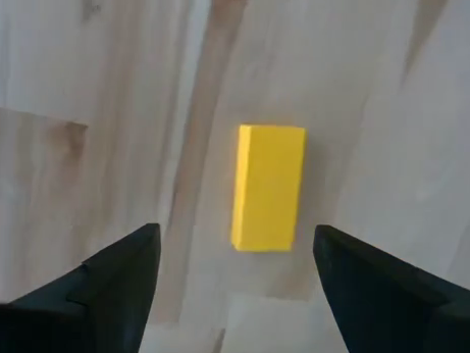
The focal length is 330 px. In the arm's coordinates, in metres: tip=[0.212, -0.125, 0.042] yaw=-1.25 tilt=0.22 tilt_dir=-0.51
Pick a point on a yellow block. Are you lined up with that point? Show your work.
Yellow block: pixel (269, 186)
Going straight down, the gripper lands at: (214, 198)
Error right in the image ≈ 0.023 m
Error up in the image ≈ 0.008 m
Image right, in the arm's axes = (cos(yaw), sin(yaw)) = (cos(-1.25), sin(-1.25)) = (0.315, -0.949)
Image up, in the arm's axes = (-sin(yaw), cos(yaw)) = (0.949, 0.315)
Move = error right × image right + error up × image up = 0.023 × (0.315, -0.949) + 0.008 × (0.949, 0.315) = (0.015, -0.019) m
Target = tip + move = (0.212, -0.125) + (0.015, -0.019) = (0.227, -0.144) m
Length of the move = √(0.015² + (-0.019)²) = 0.024 m
Lined up (within 0.02 m)? 0.024 ≥ 0.02, so no
